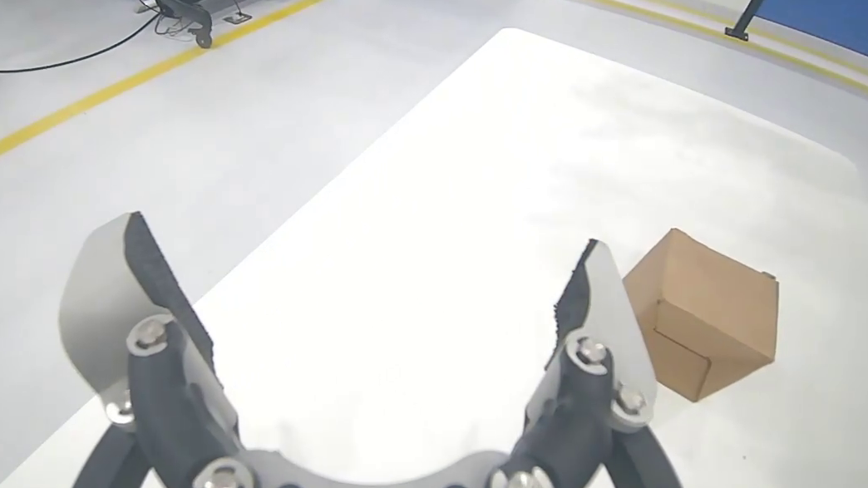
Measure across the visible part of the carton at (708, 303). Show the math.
True size ≈ 11.3 cm
Edges: (683, 231), (735, 382)
Size in the image = √((735 - 683)² + (382 - 231)²) = 160 px
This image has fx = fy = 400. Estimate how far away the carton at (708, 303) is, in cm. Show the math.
Depth = focal length · true size / size in the image = 400 · 11.3 / 160 = 28.2 cm
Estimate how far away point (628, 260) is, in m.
0.386
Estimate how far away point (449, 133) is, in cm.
49.7
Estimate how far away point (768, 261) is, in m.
0.401
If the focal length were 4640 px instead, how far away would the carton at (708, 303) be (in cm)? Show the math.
Depth = focal length · true size / size in the image = 4640 · 11.3 / 160 = 327.7 cm
